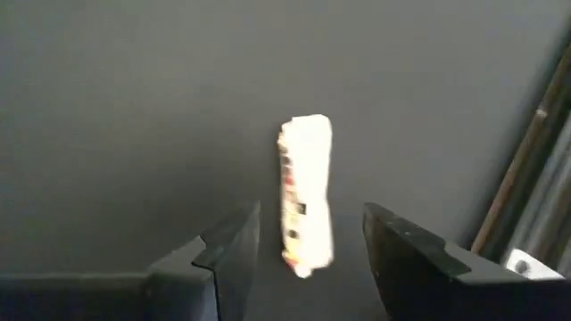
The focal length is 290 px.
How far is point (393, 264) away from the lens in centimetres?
8.2

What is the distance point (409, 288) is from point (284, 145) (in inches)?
3.69

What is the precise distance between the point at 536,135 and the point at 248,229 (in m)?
0.24

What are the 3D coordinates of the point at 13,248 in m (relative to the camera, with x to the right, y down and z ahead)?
(-0.121, 0.038, 0.127)

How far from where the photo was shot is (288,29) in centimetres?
15.6

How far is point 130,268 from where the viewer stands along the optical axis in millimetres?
141

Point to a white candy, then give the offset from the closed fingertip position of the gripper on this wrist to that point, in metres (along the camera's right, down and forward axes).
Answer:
(306, 196), offset (-0.001, -0.001, 0.040)

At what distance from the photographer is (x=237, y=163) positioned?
15.3 centimetres

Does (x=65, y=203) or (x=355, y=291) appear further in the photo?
(x=355, y=291)

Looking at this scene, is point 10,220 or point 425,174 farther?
point 425,174

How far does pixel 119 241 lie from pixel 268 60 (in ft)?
0.38

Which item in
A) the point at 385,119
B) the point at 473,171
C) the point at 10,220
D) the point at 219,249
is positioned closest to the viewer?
the point at 219,249

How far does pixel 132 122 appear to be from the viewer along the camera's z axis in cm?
13.7

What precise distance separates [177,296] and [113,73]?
12.6 centimetres

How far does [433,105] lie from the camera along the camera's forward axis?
0.611ft

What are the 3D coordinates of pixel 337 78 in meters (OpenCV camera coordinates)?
(0.029, -0.048, 0.166)

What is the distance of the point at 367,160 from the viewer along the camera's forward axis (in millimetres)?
175

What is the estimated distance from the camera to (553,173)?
204 millimetres
